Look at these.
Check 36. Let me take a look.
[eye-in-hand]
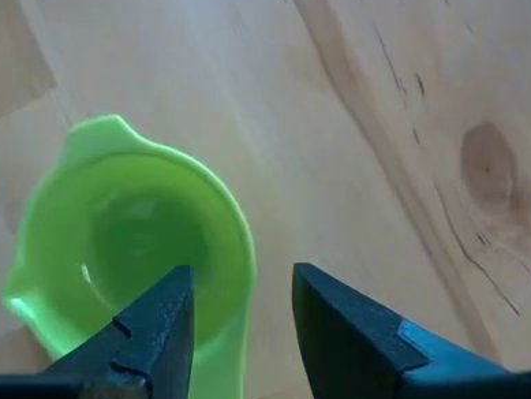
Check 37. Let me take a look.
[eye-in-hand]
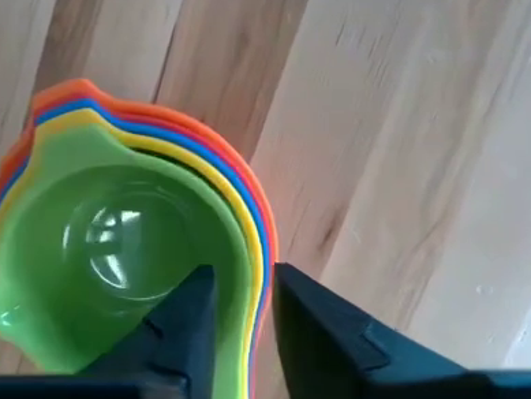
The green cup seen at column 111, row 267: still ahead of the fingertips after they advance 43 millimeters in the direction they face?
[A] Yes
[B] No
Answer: B
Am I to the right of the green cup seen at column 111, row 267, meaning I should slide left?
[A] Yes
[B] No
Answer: A
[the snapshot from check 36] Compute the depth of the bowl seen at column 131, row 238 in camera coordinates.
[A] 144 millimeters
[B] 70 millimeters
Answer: A
